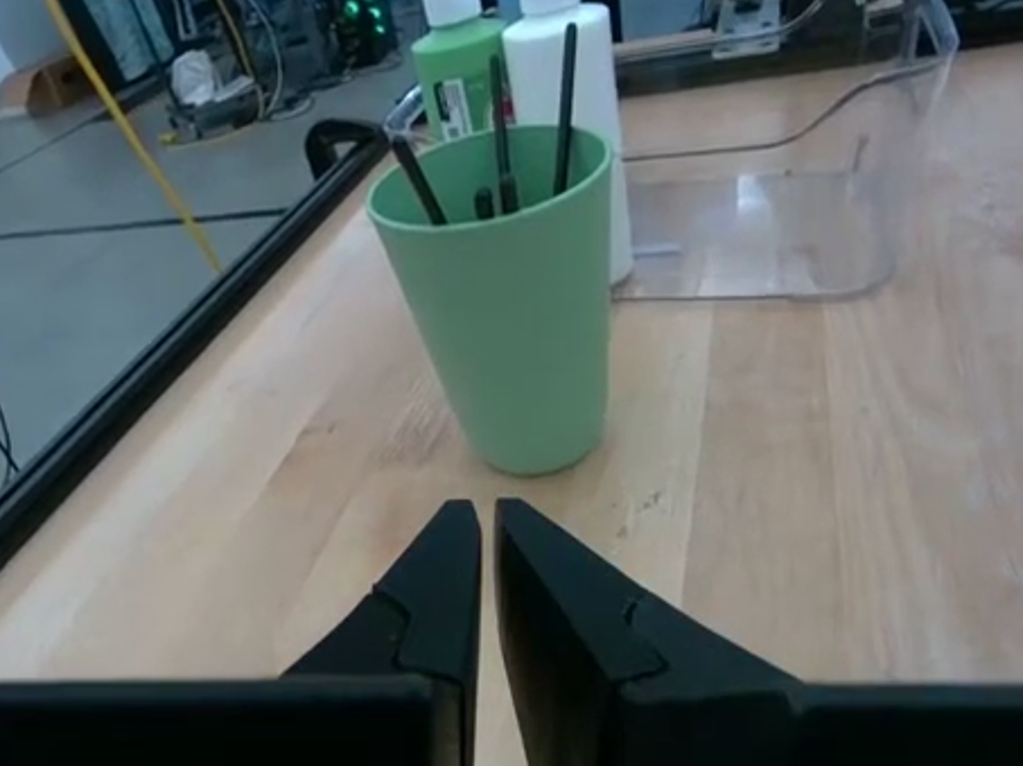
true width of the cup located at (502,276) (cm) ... 7.2
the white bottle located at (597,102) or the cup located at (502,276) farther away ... white bottle
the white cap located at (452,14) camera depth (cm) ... 33.4
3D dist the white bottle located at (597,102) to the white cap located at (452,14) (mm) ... 78
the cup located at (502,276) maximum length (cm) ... 13.0
